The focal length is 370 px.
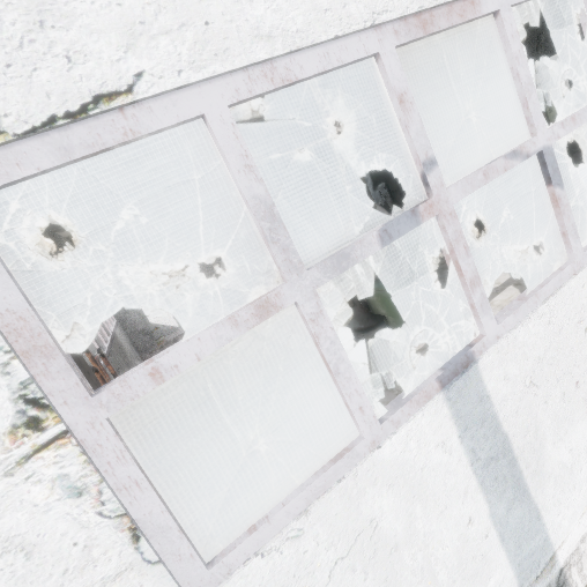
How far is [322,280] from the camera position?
233cm

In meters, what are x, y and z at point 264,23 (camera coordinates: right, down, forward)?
(-0.17, -1.54, 2.05)

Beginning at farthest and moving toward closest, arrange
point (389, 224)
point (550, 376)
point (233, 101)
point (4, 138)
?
point (550, 376) > point (389, 224) > point (233, 101) > point (4, 138)

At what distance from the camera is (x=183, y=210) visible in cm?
1932

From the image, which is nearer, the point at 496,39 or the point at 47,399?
the point at 47,399

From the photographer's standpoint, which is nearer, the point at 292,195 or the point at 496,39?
the point at 496,39

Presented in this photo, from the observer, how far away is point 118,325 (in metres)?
16.7

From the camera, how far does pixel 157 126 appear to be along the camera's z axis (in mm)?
1898

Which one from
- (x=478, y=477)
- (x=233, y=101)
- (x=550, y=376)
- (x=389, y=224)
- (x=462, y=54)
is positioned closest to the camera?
(x=233, y=101)

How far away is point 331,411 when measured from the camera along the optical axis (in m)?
7.86

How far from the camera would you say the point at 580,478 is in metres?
3.47

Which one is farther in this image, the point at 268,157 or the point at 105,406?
the point at 268,157

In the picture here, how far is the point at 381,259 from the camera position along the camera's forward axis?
10.4 meters

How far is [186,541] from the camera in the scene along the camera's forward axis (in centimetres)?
208

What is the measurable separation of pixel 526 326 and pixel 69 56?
357 cm

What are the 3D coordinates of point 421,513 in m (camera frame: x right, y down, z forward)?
(0.92, 1.57, 2.70)

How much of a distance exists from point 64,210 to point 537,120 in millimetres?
12367

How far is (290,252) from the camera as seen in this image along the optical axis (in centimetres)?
223

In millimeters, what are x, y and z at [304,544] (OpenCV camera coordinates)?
(70, 1535, 2332)

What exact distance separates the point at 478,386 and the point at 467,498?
2.82 feet

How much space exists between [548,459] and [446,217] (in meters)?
2.36

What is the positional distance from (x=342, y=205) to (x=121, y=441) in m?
8.76

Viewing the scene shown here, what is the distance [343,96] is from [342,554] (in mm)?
15321
